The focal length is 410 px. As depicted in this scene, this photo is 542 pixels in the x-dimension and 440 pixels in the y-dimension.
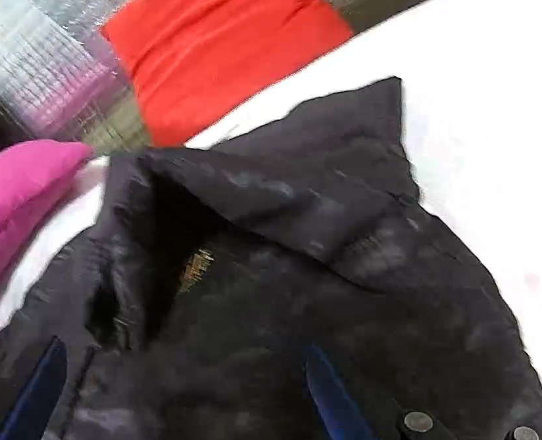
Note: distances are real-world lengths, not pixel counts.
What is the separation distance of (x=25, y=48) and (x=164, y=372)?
0.864 m

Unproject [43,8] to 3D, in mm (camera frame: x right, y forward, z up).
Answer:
(-463, 678, 472)

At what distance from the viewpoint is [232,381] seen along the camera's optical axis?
17.3 cm

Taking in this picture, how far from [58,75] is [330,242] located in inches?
33.61

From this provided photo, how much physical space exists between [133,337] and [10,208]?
1.102 ft

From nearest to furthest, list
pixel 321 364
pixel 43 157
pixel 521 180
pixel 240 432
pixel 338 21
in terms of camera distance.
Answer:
pixel 321 364, pixel 240 432, pixel 521 180, pixel 43 157, pixel 338 21

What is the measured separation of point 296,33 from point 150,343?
0.506 meters

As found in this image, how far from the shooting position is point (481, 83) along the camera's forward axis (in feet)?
0.845

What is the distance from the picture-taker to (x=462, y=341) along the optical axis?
12.5 cm

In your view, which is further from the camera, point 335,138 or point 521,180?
point 335,138

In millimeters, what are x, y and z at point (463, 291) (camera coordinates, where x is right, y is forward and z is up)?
(74, 139, -26)

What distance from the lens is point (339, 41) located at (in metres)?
0.564

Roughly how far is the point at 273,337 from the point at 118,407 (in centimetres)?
10.4

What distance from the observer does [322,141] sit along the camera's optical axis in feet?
0.885

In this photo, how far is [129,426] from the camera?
18.3 centimetres

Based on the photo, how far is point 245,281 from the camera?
22.0 cm

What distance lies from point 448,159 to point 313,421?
0.168m

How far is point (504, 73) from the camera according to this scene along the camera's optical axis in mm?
250

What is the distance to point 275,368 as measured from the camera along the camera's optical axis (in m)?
0.166

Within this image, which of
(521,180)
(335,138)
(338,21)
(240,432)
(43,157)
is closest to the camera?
(240,432)

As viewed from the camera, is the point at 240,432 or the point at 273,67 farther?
the point at 273,67

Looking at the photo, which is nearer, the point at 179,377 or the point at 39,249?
the point at 179,377

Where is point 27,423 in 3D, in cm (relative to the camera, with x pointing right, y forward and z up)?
(-5.2, 6.9, -4.6)
